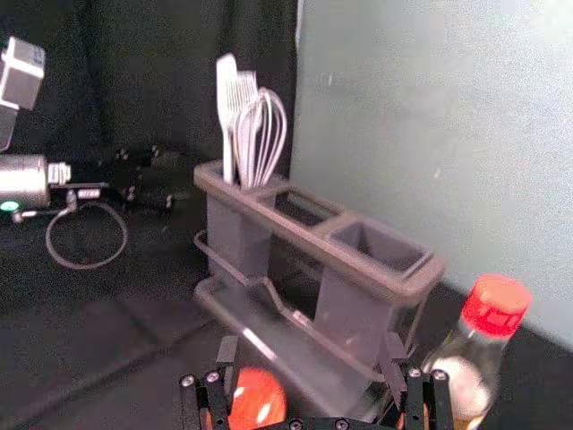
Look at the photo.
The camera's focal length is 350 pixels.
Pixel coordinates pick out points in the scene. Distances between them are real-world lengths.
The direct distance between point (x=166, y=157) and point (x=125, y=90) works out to 0.425 meters.
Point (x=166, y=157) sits 0.462 meters from the camera.
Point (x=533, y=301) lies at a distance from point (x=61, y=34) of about 1.046 meters.
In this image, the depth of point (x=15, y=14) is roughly 0.612 meters.
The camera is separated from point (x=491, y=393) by 0.236 meters.
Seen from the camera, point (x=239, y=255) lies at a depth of 0.347 meters.
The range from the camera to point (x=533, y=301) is 0.693 meters.
